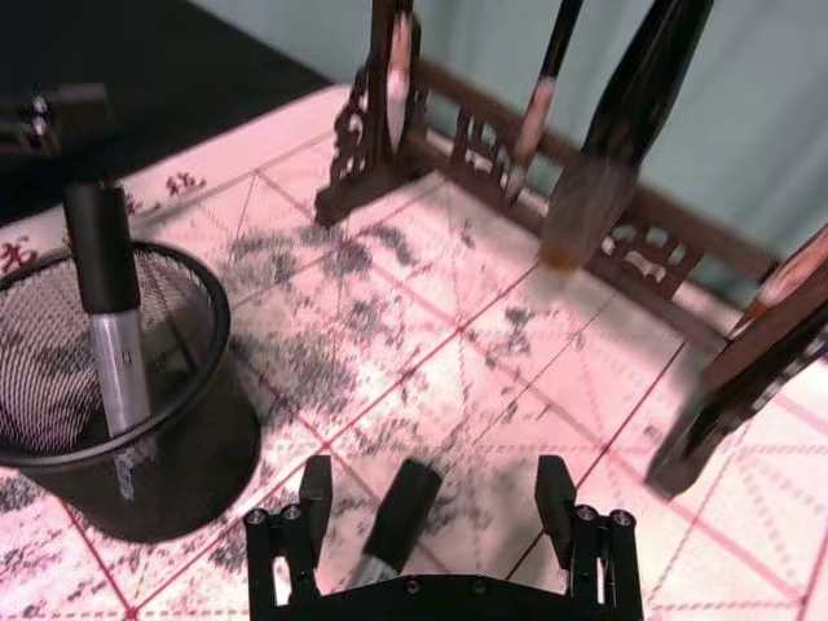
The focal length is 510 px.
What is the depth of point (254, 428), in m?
0.24
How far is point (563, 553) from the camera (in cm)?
13.4
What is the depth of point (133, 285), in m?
0.18
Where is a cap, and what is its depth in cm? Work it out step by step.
Position in the image: (400, 514)
Endpoints: (380, 563), (425, 464)
Span in pixels = sqrt((425 - 380)^2 + (563 - 464)^2) = 109 px
Actual span ≈ 4.5 cm
Depth = focal length * actual span / span in pixels = 510 * 4.5 / 109 = 21.1 cm
